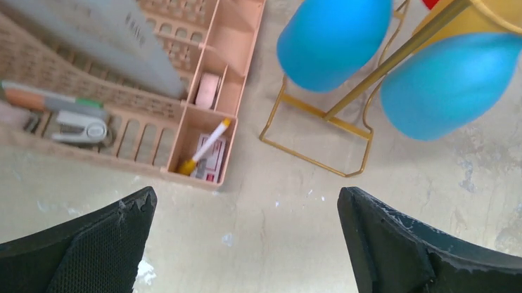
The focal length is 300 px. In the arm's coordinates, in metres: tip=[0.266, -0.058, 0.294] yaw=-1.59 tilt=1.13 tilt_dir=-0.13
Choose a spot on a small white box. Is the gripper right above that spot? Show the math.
Small white box: pixel (207, 171)
Spot straight below the gripper: (215, 218)
Error right in the image ~ -0.015 m
Error up in the image ~ 0.061 m
Image right, in the arm's axes = (cos(yaw), sin(yaw)) = (cos(-1.59), sin(-1.59)) = (-0.019, -1.000)
Image up, in the arm's axes = (-sin(yaw), cos(yaw)) = (1.000, -0.019)
Move = error right * image right + error up * image up = -0.015 * (-0.019, -1.000) + 0.061 * (1.000, -0.019) = (0.061, 0.014) m
New position = tip + move = (0.266, -0.058) + (0.061, 0.014) = (0.327, -0.044) m
Distance to move = sqrt(0.061**2 + 0.014**2) = 0.063 m
Lined up (within 0.02 m)? 0.063 >= 0.02, so no
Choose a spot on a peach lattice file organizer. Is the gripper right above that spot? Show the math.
Peach lattice file organizer: pixel (203, 5)
Spot straight below the gripper: (215, 218)
Error right in the image ~ -0.036 m
Error up in the image ~ 0.285 m
Image right, in the arm's axes = (cos(yaw), sin(yaw)) = (cos(-1.59), sin(-1.59)) = (-0.019, -1.000)
Image up, in the arm's axes = (-sin(yaw), cos(yaw)) = (1.000, -0.019)
Move = error right * image right + error up * image up = -0.036 * (-0.019, -1.000) + 0.285 * (1.000, -0.019) = (0.286, 0.031) m
New position = tip + move = (0.266, -0.058) + (0.286, 0.031) = (0.552, -0.027) m
Distance to move = sqrt(0.286**2 + 0.031**2) = 0.288 m
Lined up (within 0.02 m)? 0.288 >= 0.02, so no
